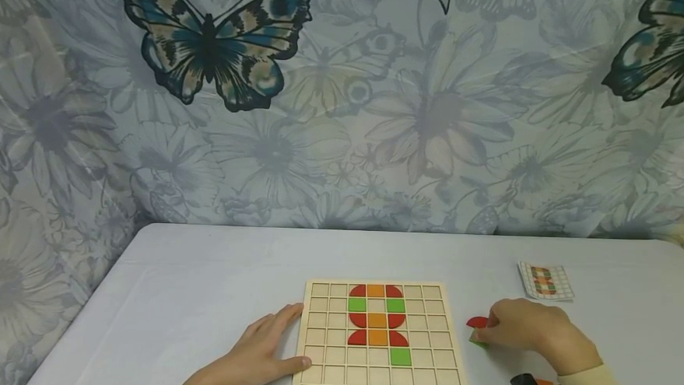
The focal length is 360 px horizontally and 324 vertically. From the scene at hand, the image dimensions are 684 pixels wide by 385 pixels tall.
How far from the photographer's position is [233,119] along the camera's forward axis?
550 mm

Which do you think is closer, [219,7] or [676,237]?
[219,7]

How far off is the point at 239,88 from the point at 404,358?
46.9 cm

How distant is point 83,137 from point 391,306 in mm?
575

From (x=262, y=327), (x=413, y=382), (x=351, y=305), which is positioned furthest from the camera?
(x=351, y=305)

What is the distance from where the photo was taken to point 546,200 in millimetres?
641

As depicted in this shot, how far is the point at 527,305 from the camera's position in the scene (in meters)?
0.444

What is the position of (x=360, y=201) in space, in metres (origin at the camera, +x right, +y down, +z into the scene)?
(0.035, 0.021, 0.691)

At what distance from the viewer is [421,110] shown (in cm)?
53.3

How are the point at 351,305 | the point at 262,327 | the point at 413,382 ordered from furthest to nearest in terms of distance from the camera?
the point at 351,305 > the point at 262,327 > the point at 413,382

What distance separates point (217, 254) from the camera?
2.125 feet

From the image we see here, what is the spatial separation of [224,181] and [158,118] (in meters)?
0.145

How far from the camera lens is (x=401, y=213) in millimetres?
684

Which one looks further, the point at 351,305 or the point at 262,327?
the point at 351,305

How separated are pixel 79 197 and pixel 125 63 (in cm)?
24.6

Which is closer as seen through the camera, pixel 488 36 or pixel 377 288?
pixel 488 36

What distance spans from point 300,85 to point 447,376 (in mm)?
480

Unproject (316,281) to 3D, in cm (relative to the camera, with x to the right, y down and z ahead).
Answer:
(-4.2, 16.2, 58.1)

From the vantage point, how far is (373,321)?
1.706ft

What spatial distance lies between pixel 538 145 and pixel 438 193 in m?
0.172

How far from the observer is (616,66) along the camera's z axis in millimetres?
476

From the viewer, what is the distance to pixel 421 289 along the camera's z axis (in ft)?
1.863

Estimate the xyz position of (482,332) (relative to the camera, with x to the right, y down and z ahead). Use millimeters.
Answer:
(191, 211, 477)
